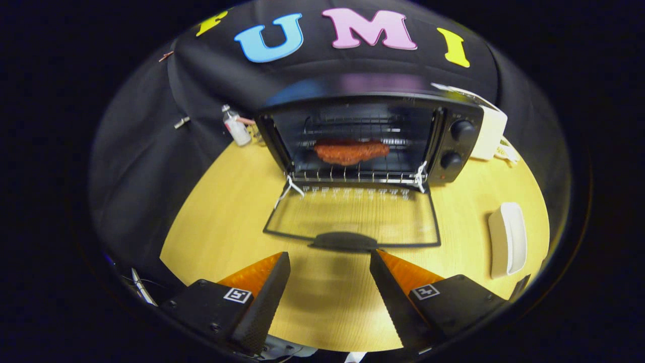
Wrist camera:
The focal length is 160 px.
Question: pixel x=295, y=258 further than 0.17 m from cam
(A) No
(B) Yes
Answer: B

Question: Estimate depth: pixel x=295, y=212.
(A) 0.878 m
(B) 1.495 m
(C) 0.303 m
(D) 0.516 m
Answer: C

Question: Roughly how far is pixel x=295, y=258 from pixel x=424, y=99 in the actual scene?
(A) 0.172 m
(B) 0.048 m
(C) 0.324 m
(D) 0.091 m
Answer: C

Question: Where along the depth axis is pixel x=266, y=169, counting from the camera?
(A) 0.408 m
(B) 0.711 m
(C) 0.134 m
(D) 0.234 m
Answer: A

